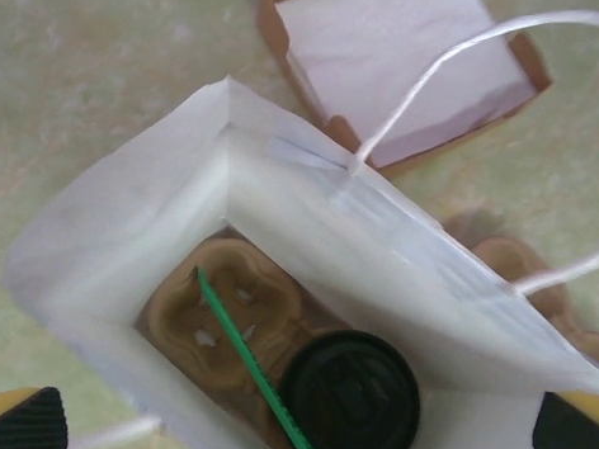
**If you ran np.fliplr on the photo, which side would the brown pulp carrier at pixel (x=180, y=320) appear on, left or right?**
right

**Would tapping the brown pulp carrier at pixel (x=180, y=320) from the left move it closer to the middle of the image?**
yes

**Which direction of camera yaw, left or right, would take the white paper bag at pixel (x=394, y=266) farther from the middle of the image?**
left

